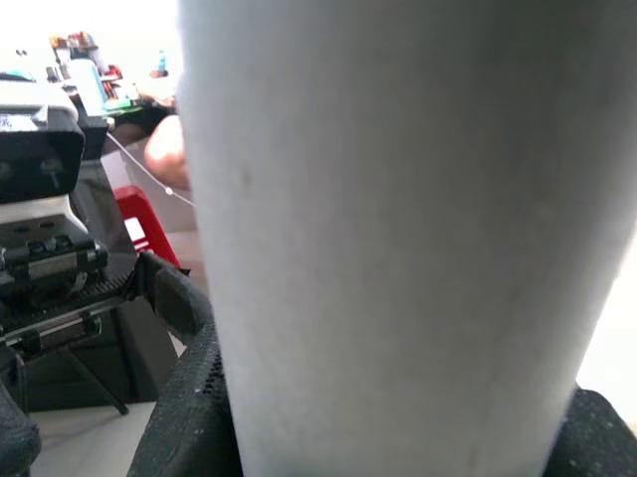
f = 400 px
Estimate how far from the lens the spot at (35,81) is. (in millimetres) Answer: about 152 mm
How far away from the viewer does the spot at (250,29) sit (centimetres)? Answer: about 4.2 cm
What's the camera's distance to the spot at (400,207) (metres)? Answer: about 0.045 m
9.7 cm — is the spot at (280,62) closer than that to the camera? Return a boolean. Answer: true
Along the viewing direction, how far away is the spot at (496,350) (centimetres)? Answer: about 5.2 cm
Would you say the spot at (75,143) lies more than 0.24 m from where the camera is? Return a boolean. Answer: false
